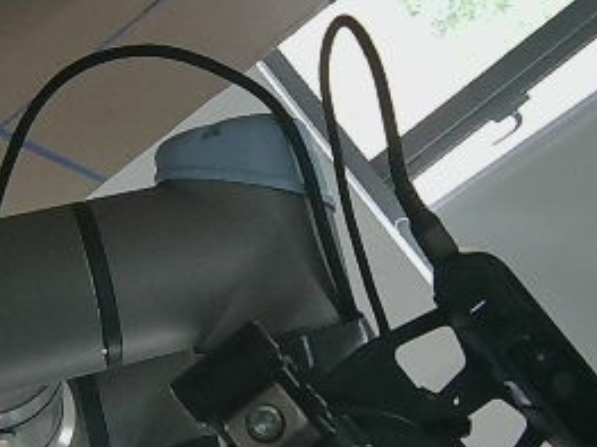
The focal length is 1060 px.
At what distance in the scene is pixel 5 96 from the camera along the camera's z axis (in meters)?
0.991

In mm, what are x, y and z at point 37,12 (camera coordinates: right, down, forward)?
(-224, -181, 897)

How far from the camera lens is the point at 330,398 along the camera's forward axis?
40.0 cm

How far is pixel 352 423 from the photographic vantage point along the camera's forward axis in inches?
14.11

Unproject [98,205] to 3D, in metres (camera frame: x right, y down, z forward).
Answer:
(-0.103, -0.009, 0.539)

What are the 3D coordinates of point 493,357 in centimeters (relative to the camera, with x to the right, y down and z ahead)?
(7.1, 4.9, 39.1)

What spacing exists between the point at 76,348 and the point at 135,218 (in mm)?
71

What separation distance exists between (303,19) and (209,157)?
0.884m

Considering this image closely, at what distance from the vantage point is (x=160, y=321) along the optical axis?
52.4cm

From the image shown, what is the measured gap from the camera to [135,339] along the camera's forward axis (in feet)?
1.712

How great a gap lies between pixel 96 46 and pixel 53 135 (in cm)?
16.4

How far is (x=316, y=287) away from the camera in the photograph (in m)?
0.554

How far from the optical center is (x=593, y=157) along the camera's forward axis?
100.78 inches

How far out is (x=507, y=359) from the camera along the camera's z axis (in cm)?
38.7

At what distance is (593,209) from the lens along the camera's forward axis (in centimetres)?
254.4
